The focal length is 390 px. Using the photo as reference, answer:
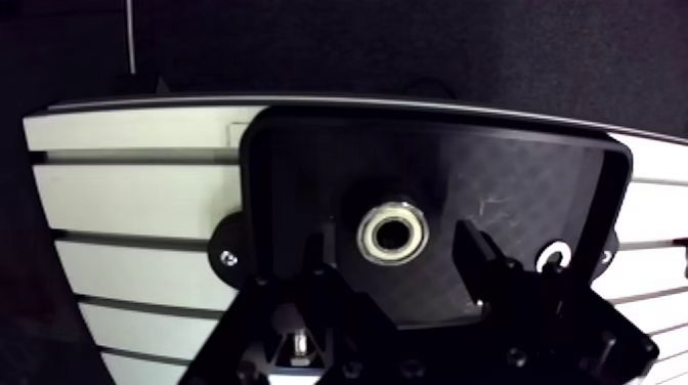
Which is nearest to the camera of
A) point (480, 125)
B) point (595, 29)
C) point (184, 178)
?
point (480, 125)

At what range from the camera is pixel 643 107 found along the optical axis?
1.127 m

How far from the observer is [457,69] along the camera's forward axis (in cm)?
109.4

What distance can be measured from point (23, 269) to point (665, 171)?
1.325 ft

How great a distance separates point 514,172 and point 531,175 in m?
0.011

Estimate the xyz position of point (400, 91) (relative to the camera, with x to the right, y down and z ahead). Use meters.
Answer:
(0.213, -0.312, 1.129)

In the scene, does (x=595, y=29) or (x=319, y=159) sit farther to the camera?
(x=595, y=29)

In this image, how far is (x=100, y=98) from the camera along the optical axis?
17.4cm

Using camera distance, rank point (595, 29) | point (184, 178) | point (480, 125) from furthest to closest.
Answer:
point (595, 29) > point (184, 178) > point (480, 125)

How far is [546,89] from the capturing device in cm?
111.8

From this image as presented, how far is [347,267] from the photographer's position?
19.8 centimetres

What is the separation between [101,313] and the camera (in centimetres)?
22.5

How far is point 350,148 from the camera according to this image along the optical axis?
17.5cm

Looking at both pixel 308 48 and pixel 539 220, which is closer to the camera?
pixel 539 220

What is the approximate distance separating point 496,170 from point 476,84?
3.481 feet

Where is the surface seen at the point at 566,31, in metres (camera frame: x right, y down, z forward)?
(0.770, -0.536, 1.022)

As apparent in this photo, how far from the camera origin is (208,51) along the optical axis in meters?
1.065

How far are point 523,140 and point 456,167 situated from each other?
0.038 metres

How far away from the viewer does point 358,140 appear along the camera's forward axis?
173mm

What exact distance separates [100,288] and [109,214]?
58mm

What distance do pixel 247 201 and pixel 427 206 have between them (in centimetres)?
8.5

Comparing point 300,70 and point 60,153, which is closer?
point 60,153

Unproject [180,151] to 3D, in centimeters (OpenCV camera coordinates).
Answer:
(-7.3, -2.2, 18.3)
